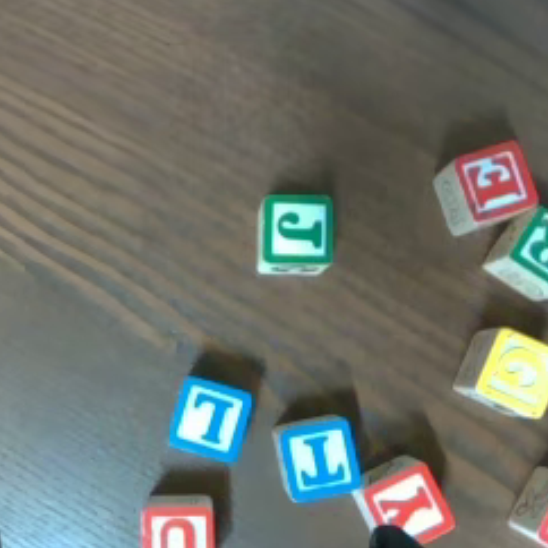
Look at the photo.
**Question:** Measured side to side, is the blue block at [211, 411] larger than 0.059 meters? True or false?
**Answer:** false

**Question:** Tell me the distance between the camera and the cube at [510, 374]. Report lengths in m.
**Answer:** ~0.308 meters

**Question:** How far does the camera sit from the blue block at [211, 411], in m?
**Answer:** ~0.312 meters

